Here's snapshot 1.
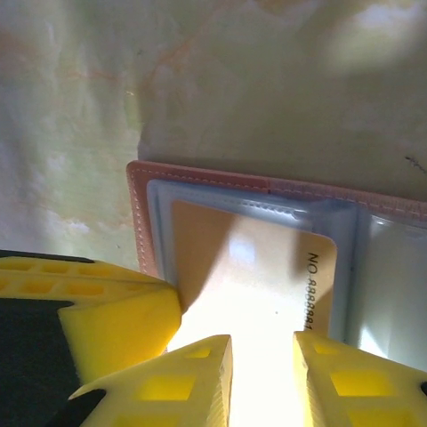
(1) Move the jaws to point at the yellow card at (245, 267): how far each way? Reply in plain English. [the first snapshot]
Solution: You'd go 0.5 cm left and 1.8 cm up.
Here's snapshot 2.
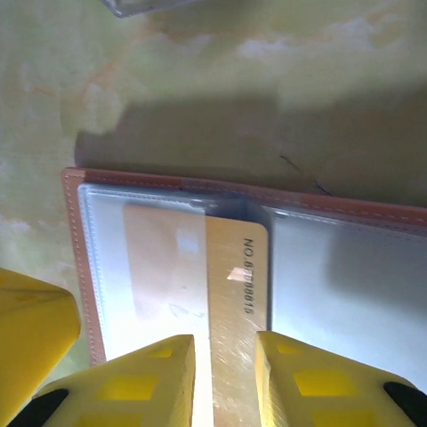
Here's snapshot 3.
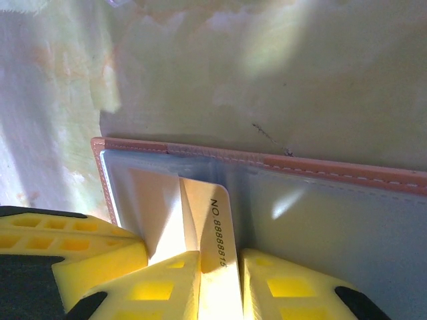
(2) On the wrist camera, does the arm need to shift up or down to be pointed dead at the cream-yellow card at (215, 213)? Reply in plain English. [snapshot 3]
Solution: Go up to aim at the cream-yellow card at (215, 213).
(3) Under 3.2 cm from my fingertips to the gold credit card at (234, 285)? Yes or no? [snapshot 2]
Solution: Yes
